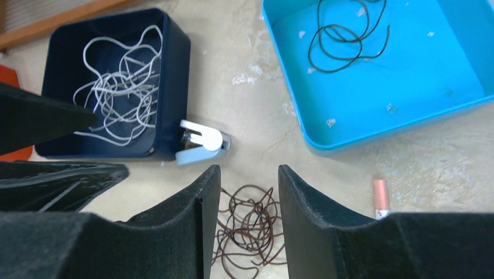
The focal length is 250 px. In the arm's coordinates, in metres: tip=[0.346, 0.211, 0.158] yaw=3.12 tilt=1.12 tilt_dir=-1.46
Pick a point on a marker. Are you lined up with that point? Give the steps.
Marker: pixel (381, 200)
Going straight down, the gripper lands at: (285, 181)
Error right in the image ≈ 0.097 m
Error up in the image ≈ -0.021 m
Image right, in the arm's axes = (cos(yaw), sin(yaw)) = (cos(3.12), sin(3.12)) = (-1.000, 0.022)
Image up, in the arm's axes = (-sin(yaw), cos(yaw)) = (-0.022, -1.000)
Move = error right × image right + error up × image up = 0.097 × (-1.000, 0.022) + (-0.021) × (-0.022, -1.000) = (-0.097, 0.023) m
Target = tip + move = (0.346, 0.211) + (-0.097, 0.023) = (0.249, 0.234) m
Length of the move = √((-0.097)² + 0.023²) = 0.100 m
Lined up (within 0.02 m)? 0.100 ≥ 0.02, so no
